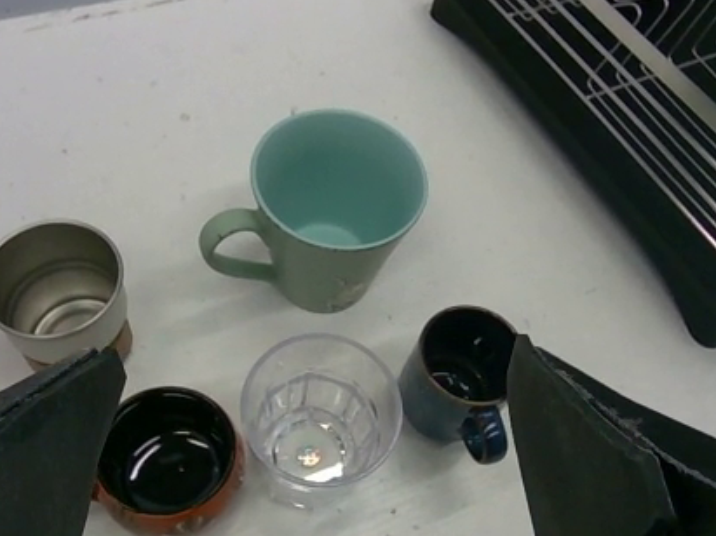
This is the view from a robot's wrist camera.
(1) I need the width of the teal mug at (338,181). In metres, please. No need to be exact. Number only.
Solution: 0.10
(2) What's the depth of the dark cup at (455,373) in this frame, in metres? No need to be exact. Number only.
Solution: 0.45
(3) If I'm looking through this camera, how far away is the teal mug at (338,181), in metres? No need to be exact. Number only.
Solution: 0.46
